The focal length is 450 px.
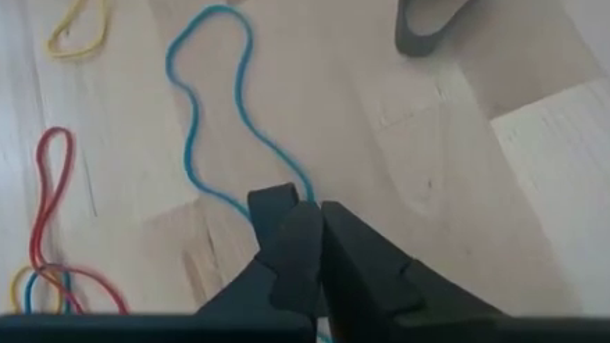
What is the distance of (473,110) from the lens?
7.87 inches

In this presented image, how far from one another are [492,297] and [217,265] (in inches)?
4.88

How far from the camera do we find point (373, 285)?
6.9 cm

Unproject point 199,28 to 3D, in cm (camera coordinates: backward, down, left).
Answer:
(-25.2, -8.2, 6.1)

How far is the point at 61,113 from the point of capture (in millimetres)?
273

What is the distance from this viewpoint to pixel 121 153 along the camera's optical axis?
0.253 metres

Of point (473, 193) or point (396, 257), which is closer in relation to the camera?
point (396, 257)

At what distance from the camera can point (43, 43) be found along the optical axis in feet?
0.949

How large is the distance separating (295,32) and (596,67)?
135 millimetres

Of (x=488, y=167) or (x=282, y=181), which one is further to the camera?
(x=282, y=181)

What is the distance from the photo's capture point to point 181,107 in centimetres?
24.6

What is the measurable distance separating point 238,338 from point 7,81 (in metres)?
0.337

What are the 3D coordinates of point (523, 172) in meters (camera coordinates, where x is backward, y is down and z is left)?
(-0.190, 0.000, -0.089)

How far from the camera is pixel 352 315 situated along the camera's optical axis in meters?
0.081

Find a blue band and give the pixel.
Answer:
(214, 99)

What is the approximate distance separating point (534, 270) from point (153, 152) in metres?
0.192

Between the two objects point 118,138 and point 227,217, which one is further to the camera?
point 118,138

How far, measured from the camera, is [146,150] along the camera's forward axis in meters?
0.248
